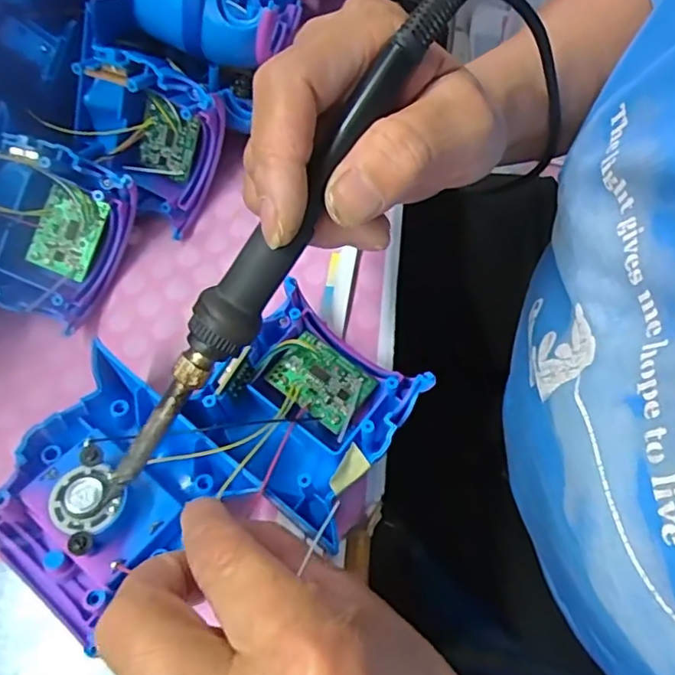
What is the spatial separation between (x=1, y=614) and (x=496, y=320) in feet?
1.13

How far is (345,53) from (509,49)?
5.65 inches

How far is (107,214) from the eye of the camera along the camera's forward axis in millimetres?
292

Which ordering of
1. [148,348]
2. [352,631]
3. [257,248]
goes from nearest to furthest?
1. [352,631]
2. [257,248]
3. [148,348]

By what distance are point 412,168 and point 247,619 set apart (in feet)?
0.44

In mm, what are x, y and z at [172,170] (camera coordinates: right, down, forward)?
(-88, -90, 310)

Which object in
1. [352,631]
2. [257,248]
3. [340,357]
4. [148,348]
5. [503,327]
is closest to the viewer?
[352,631]

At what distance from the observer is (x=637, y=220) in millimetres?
226

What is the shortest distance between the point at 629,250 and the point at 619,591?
0.13m

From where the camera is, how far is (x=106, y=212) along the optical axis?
0.957 ft

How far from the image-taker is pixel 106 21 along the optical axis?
0.27m

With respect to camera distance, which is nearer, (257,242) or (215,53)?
(257,242)

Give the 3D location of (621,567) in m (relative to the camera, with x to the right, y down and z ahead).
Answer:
(0.098, 0.079, 0.203)

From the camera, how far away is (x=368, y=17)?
18.0cm

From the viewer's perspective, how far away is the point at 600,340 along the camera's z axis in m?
0.24

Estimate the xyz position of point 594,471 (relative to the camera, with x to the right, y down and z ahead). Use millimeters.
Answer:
(96, 50, 217)

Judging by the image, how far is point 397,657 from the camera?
0.550 feet

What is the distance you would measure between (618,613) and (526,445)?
104 mm

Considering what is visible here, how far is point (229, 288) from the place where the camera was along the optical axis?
194 millimetres

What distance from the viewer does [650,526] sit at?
19.0 centimetres

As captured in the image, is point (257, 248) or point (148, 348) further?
point (148, 348)

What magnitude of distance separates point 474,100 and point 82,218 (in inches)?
7.99

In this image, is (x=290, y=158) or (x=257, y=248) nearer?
(x=290, y=158)
